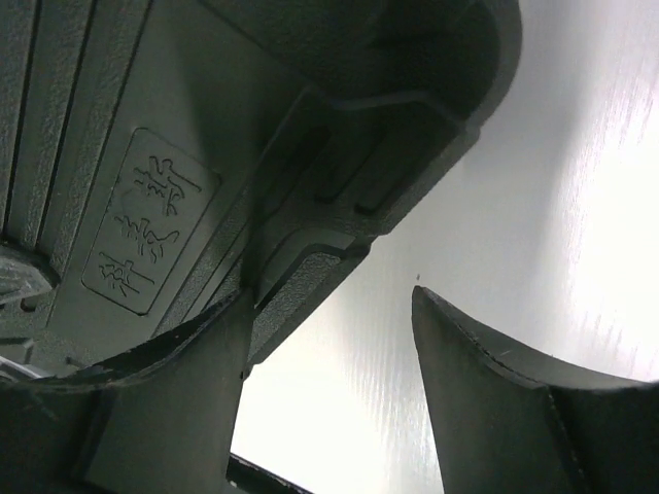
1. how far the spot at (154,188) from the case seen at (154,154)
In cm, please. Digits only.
1.2
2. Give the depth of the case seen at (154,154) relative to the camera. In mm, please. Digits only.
126
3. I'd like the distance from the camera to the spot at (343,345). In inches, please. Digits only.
9.0
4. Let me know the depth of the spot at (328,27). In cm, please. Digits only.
9.8
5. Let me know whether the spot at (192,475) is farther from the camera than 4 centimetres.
yes
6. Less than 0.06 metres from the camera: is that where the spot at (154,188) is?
no
